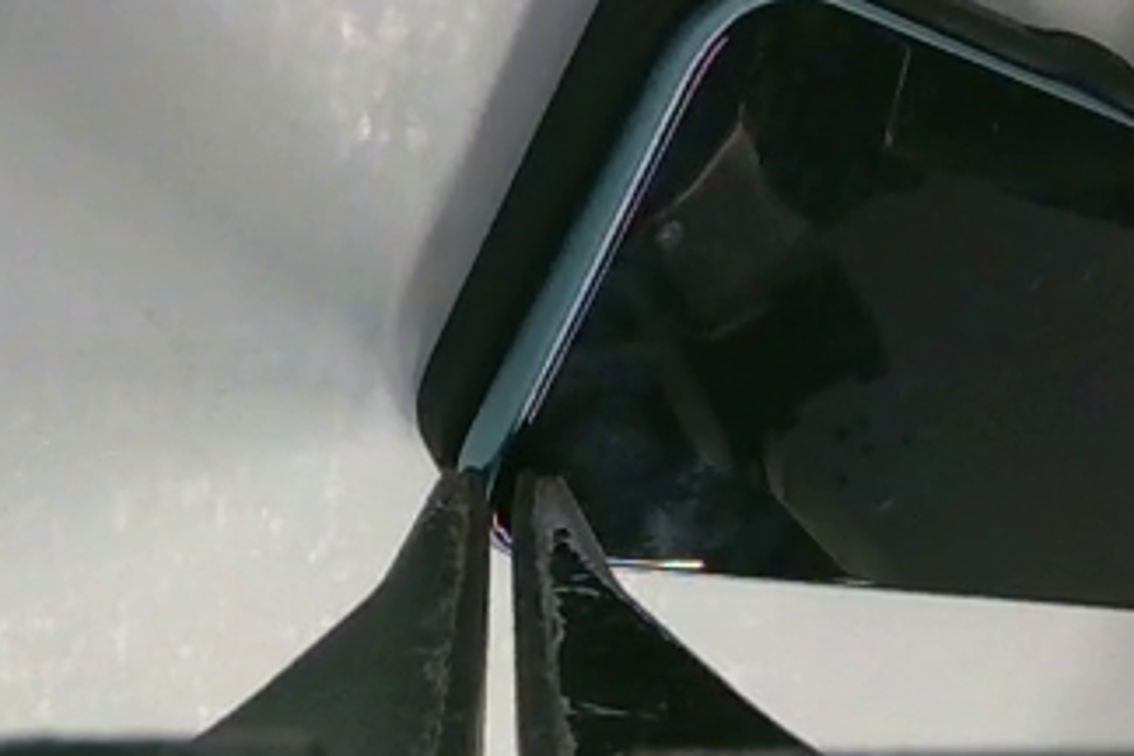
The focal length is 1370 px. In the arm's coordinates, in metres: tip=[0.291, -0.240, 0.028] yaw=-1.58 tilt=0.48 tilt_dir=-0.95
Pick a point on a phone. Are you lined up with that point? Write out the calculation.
Phone: at (866, 281)
Going straight down, the gripper lands at: (468, 445)
Gap right in the picture ≈ 0.047 m
Gap up in the picture ≈ 0.015 m
Picture right, in the arm's axes = (cos(yaw), sin(yaw)) = (cos(-1.58), sin(-1.58)) = (-0.009, -1.000)
Picture up, in the arm's axes = (-sin(yaw), cos(yaw)) = (1.000, -0.009)
Move = gap right * picture right + gap up * picture up = 0.047 * (-0.009, -1.000) + 0.015 * (1.000, -0.009) = (0.015, -0.047) m
New position = tip + move = (0.291, -0.240) + (0.015, -0.047) = (0.306, -0.287) m
Length of the move = sqrt(0.015^2 + (-0.047)^2) = 0.049 m
Lined up (within 0.02 m)? 0.049 >= 0.02, so no
